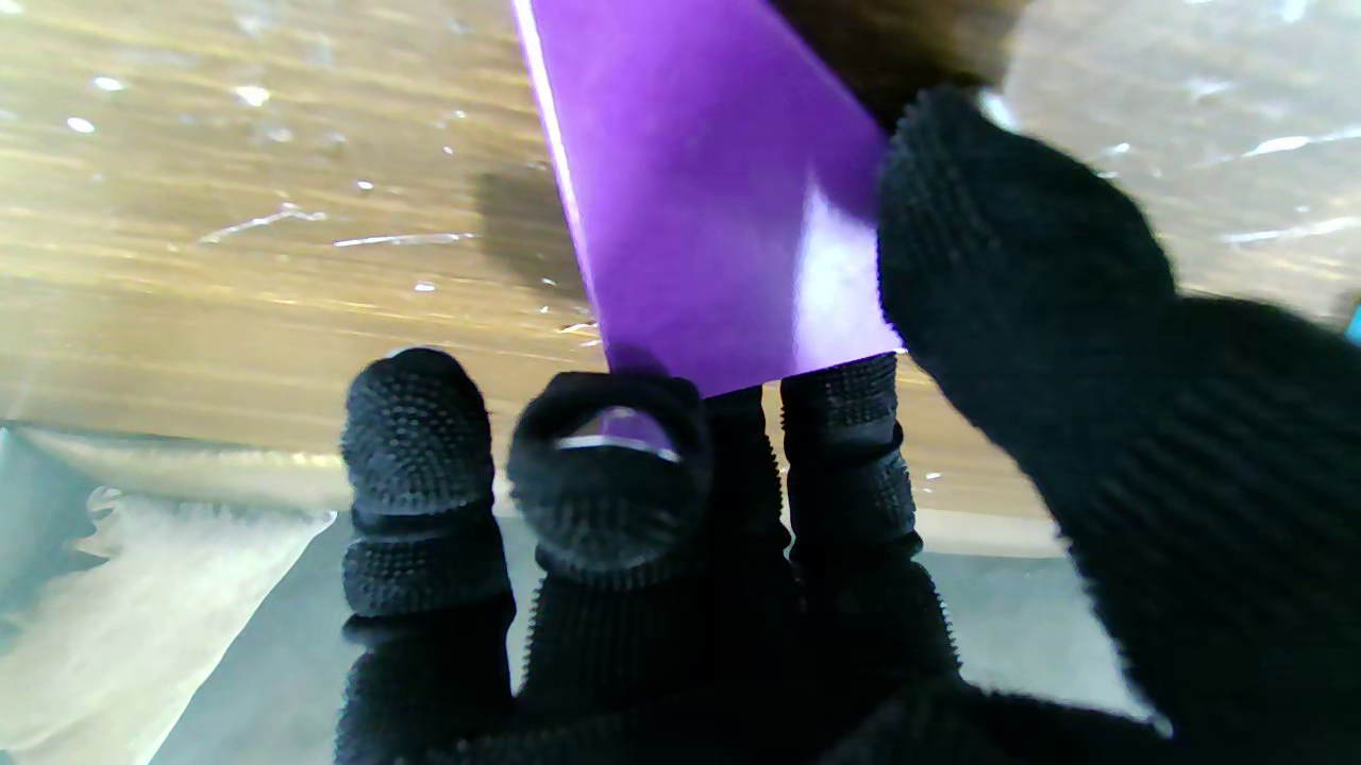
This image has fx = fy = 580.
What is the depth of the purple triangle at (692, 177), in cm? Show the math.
True size ≈ 4.6 cm
Opposite edges: (565, 209), (880, 131)
Size in the image = sqrt((880 - 565)^2 + (209 - 131)^2) = 325 px
Distance = focal length * true size / size in the image = 580 * 4.6 / 325 = 8.2 cm
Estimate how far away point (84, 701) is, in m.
0.309
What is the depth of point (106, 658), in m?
0.321
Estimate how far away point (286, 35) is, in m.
0.060
